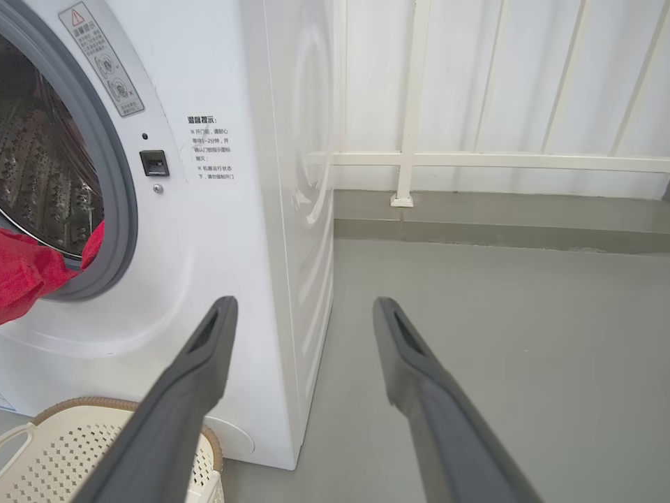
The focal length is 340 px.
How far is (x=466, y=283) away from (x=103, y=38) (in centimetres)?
92.5

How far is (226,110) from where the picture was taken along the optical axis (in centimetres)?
24.2

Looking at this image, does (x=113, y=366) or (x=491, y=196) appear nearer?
(x=113, y=366)

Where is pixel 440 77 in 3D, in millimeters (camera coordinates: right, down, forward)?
(324, -541, 1152)

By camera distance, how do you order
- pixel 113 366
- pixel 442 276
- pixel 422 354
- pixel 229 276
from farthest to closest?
pixel 442 276 > pixel 113 366 > pixel 229 276 > pixel 422 354

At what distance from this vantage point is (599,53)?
1.07 meters

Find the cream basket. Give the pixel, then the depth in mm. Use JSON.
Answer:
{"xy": [79, 404], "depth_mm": 438}

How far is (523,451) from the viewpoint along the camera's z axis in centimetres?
55.1

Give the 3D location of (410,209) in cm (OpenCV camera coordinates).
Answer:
(25.1, -14.0, 122.9)

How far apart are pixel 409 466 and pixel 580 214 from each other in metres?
1.02

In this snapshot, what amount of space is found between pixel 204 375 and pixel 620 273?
1233 mm

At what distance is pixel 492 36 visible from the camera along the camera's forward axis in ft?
3.57

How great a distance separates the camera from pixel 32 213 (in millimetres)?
469

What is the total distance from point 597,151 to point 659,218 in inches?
10.85

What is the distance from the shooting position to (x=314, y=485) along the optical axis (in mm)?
491

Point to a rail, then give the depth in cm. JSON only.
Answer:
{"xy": [511, 163], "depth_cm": 116.8}

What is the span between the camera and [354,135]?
1240mm

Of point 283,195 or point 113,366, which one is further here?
point 113,366

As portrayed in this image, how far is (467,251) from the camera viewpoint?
1114 millimetres
